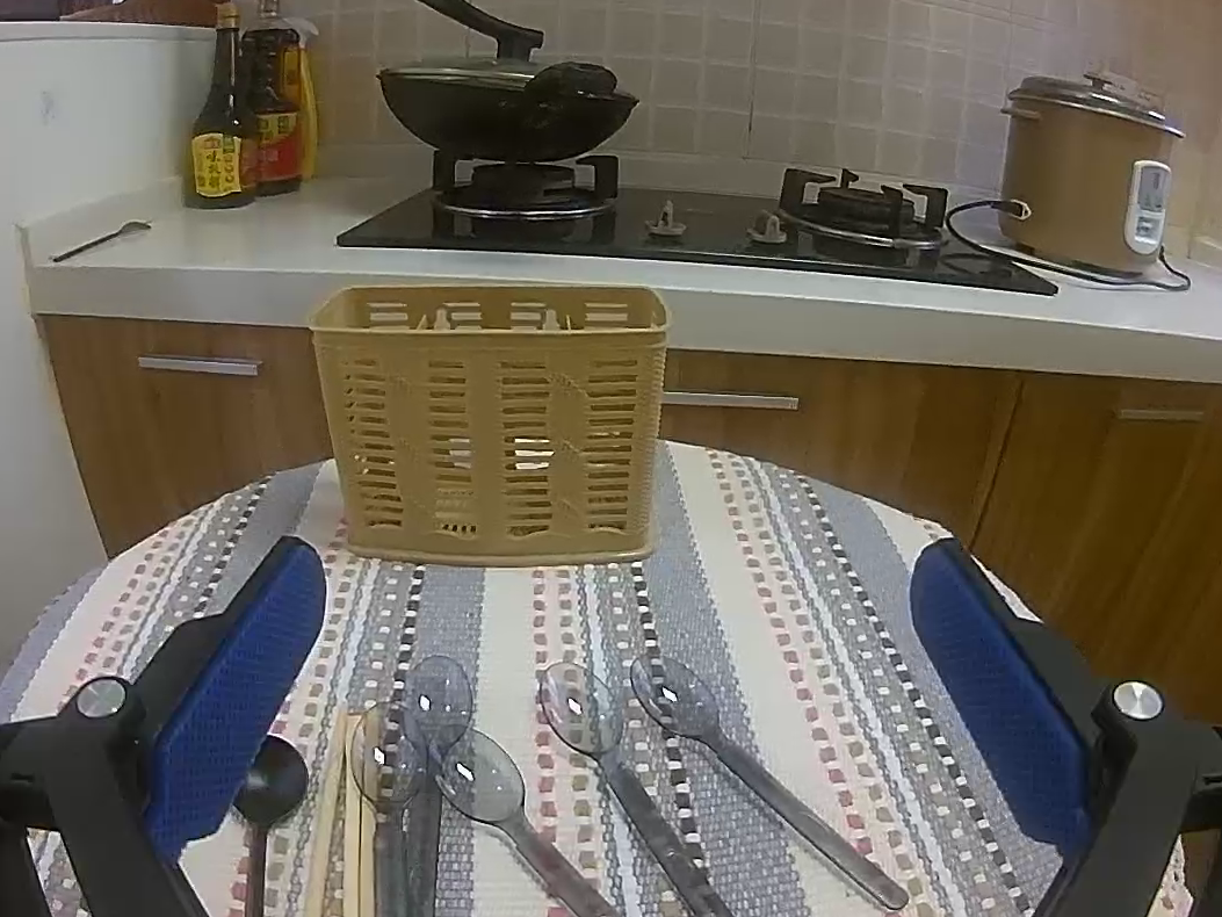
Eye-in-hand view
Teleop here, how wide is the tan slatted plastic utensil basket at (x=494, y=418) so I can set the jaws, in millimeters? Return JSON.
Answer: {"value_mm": 176}
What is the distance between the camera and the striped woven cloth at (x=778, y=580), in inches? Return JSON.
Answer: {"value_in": 15}
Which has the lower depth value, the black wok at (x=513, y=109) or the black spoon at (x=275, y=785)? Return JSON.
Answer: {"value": "black spoon"}
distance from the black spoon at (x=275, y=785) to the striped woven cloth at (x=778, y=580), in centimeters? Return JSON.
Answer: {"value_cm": 28}
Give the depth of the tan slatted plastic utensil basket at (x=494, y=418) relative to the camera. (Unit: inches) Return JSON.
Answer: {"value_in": 14}
